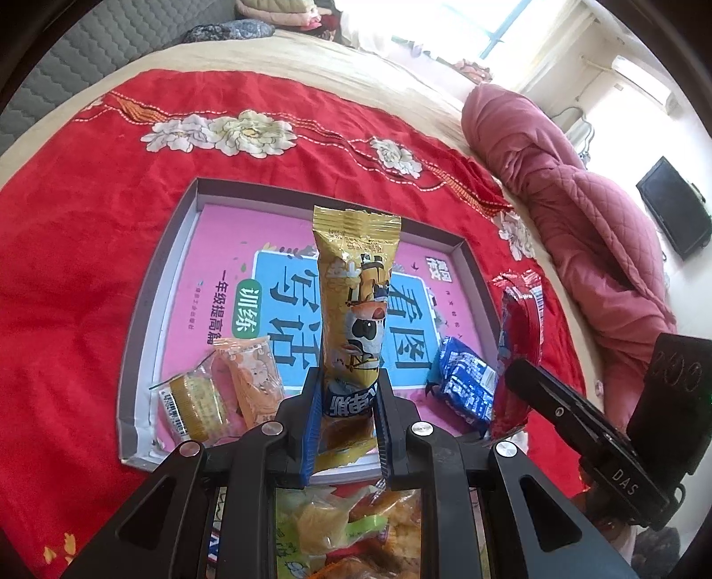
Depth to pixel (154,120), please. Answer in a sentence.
By my estimate, pixel (154,120) is 23.9 cm from the camera.
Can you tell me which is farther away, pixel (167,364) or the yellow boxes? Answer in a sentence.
I'd need a view that shows the yellow boxes, and this one doesn't.
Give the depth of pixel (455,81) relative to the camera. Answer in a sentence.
The estimated depth of pixel (455,81) from the camera is 177.3 cm.
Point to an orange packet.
(252,374)
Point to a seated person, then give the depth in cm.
I don't see a seated person.
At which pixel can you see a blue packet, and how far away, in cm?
(465,383), 20.3 cm
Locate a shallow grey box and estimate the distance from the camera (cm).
(134,339), 12.3 cm
